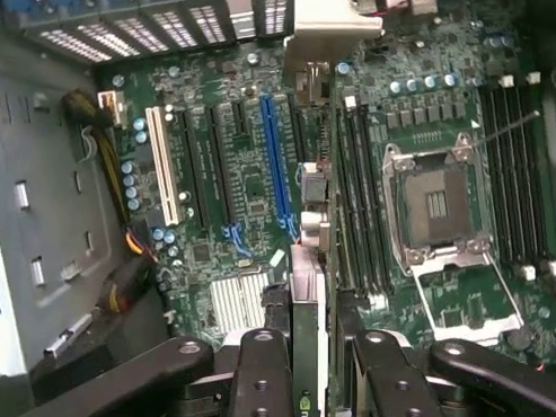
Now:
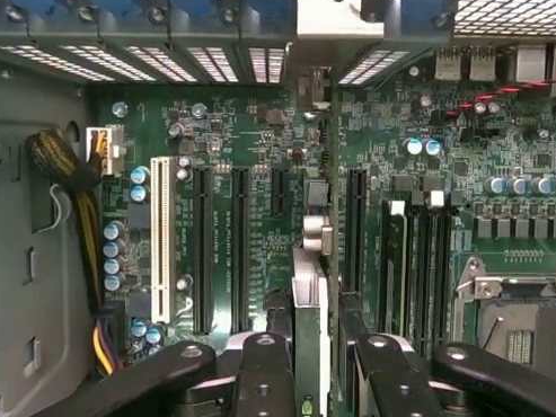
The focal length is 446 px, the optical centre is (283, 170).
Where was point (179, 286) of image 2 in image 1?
[182, 200]
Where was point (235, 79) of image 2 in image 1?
[194, 43]
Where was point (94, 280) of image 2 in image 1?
[119, 202]
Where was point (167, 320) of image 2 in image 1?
[177, 222]
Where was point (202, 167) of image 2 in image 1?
[182, 109]
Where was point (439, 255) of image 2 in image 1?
[364, 146]
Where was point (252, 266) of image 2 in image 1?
[231, 177]
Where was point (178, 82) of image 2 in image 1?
[156, 53]
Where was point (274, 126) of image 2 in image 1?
[229, 73]
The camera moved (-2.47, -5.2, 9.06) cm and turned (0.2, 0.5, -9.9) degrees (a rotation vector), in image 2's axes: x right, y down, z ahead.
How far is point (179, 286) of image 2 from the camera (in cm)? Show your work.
Match in image 1: (182, 200)
Lens distortion: small
Corrected for the turn = (182, 200) rotated by (-0.2, -0.5, 9.9) degrees = (174, 183)
Shift in y = 183 - 286 = -103 px
Pixels from centre = 183 - 170 = 13 px
Depth = (focal length * move down - pixels from centre * move ahead) / shift = (446 * (-5.2) - 13 * 9.06) / (-103) = (-2319.2 - 117.78) / (-103) = -2436.98 / (-103) = 23.7 cm
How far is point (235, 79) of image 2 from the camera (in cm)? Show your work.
Match in image 1: (194, 43)
Lens distortion: small
Corrected for the turn = (194, 43) rotated by (-0.2, -0.5, 9.9) degrees = (213, 31)
Shift in y = 31 - 79 = -48 px
Pixels from centre = 31 - 170 = -139 px
Depth = (focal length * move down - pixels from centre * move ahead) / shift = (446 * (-5.2) - (-139) * 9.06) / (-48) = (-2319.2 - (-1259.34)) / (-48) = -1059.86 / (-48) = 22.1 cm
